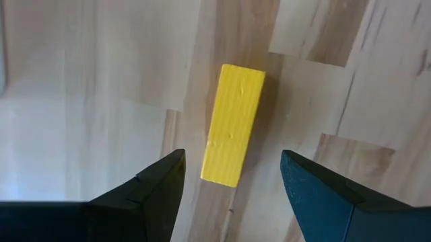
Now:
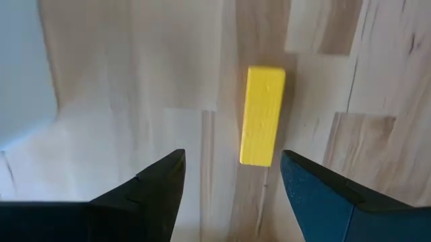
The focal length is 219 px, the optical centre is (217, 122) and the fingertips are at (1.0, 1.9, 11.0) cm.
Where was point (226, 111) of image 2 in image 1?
[193, 113]
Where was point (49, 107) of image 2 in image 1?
out of view
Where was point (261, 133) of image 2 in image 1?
[228, 144]
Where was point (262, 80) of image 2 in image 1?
[237, 80]
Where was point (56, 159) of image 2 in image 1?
out of view
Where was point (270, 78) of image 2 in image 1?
[246, 79]
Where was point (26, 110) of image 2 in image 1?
out of view
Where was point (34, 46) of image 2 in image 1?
out of view
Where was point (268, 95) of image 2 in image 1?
[241, 99]
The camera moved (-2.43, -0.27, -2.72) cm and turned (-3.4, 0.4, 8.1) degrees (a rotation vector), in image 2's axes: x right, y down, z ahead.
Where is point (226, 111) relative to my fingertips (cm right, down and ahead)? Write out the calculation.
Match in image 1: (193, 113)
Lens distortion: small
With the camera's turn undone = (193, 113) rotated by (3.4, -0.4, -8.1) degrees = (189, 104)
Disparity in x = 189 - 226 = -37 px
Pixels from centre = 189 - 217 = -28 px
Depth = (focal length * move right - pixels from centre * move ahead) / disparity = (219 * (-2.43) - (-28) * (-2.72)) / (-37) = (-532.17 - 76.16) / (-37) = -608.33 / (-37) = 16.4 cm
Right of the camera = (x - centre x) * depth / focal length = (226 - 217) * 16.4 / 219 = 0.7 cm
Down from the camera = (y - centre y) * depth / focal length = (111 - 122) * 16.4 / 219 = -0.8 cm
From the fingertips = (right, down, depth) - fingertips = (0.7, -0.8, 16.4) - (1.0, 1.9, 11.0) = (-0.3, -2.7, 5.4) cm
Between the fingers? no
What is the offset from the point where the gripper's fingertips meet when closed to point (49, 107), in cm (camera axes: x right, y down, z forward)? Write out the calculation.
Match in image 1: out of view, so can't triangulate
Depth by eye ~ 17.3 cm
Right of the camera = (x - centre x) * depth / focal length = (49 - 217) * 17.3 / 219 = -13.3 cm
Down from the camera = (y - centre y) * depth / focal length = (107 - 122) * 17.3 / 219 = -1.2 cm
From the fingertips = (right, down, depth) - fingertips = (-13.3, -1.2, 17.3) - (1.0, 1.9, 11.0) = (-14.3, -3.1, 6.3) cm
Between the fingers? no
